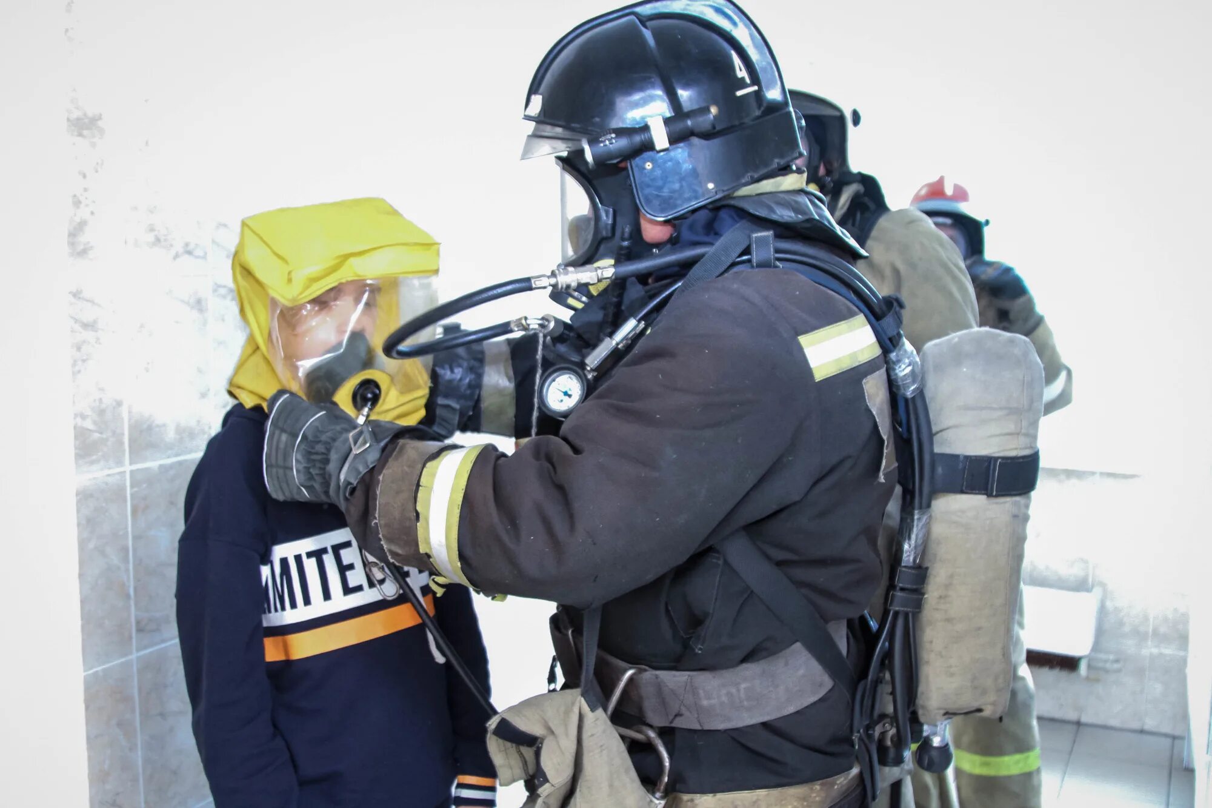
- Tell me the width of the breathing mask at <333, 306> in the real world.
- About 0.9ft.
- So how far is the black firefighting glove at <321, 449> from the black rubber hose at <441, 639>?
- About 1.1ft.
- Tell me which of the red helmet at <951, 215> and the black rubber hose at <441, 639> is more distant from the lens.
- The red helmet.
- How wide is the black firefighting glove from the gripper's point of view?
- About 0.4ft.
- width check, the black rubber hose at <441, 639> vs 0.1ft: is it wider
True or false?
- False.
